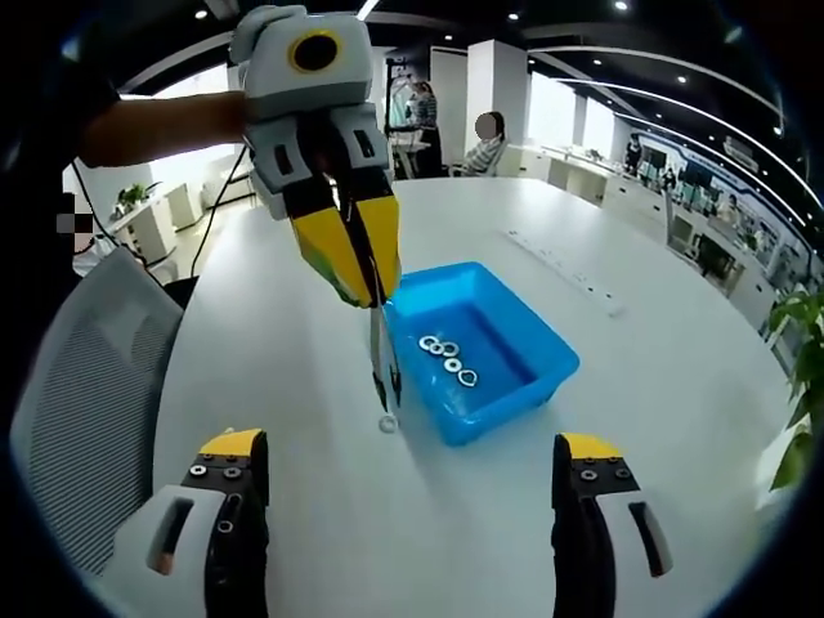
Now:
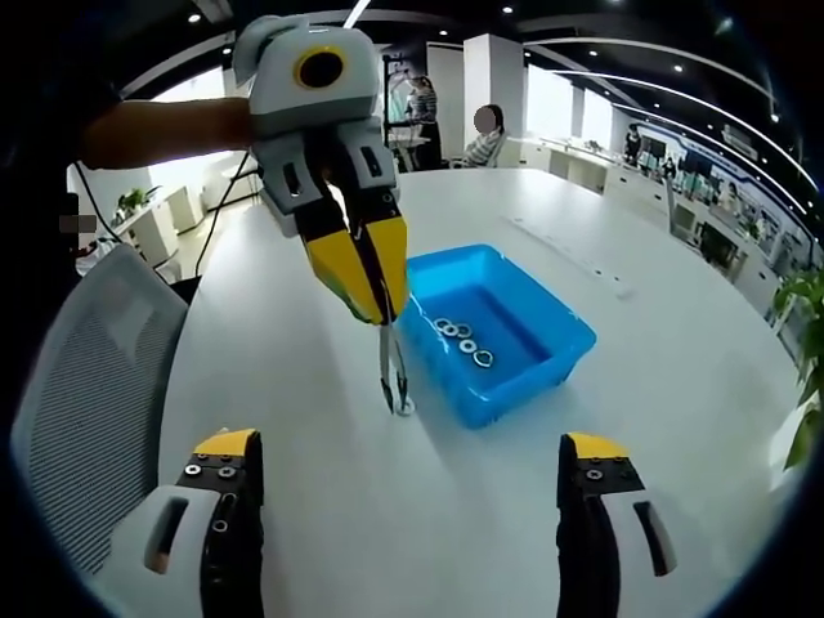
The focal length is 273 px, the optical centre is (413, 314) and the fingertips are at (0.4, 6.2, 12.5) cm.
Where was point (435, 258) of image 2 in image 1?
[426, 275]
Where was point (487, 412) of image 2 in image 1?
[467, 433]
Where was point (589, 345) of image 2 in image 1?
[572, 369]
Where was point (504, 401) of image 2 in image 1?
[485, 422]
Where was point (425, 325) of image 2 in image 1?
[412, 343]
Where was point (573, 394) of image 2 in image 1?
[555, 415]
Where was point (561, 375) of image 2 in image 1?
[544, 397]
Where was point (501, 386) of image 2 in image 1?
[484, 408]
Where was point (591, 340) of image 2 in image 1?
[575, 364]
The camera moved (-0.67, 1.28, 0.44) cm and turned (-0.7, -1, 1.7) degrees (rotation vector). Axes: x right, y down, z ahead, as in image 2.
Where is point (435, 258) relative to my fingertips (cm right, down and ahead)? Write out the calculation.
Match in image 1: (426, 275)
Lens distortion: too large to triangulate
Estimated depth ≈ 27.4 cm
Right of the camera ≈ 2.2 cm
Down from the camera ≈ -5.8 cm
From the fingertips = (right, down, depth) - fingertips = (2.2, -5.8, 27.4) - (0.4, 6.2, 12.5) = (1.8, -12.0, 14.9) cm
Between the fingers? no
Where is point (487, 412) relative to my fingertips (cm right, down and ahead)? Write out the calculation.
Match in image 1: (467, 433)
Lens distortion: too large to triangulate
Estimated depth ≈ 16.2 cm
Right of the camera ≈ 4.7 cm
Down from the camera ≈ 6.3 cm
From the fingertips = (right, down, depth) - fingertips = (4.7, 6.3, 16.2) - (0.4, 6.2, 12.5) = (4.3, 0.1, 3.7) cm
Between the fingers? no
